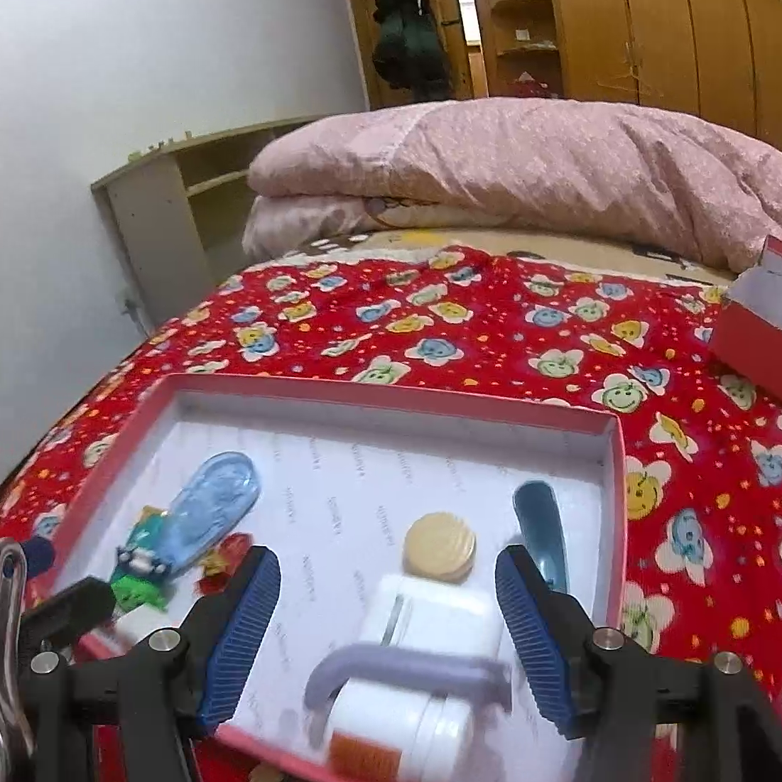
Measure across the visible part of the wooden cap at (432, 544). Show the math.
Actual size ~ 3.1 cm
Endpoints: (405, 539), (475, 553)
Apparent size = sqrt((475 - 405)**2 + (553 - 539)**2) = 71 px
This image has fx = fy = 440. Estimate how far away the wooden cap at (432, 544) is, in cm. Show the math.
Distance from the camera = focal length * actual size / apparent size = 440 * 3.1 / 71 = 19.2 cm
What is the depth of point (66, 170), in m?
0.910
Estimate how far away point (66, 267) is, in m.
1.040
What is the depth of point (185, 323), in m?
0.468
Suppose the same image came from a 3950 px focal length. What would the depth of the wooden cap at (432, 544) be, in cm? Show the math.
Distance from the camera = focal length * actual size / apparent size = 3950 * 3.1 / 71 = 172.5 cm
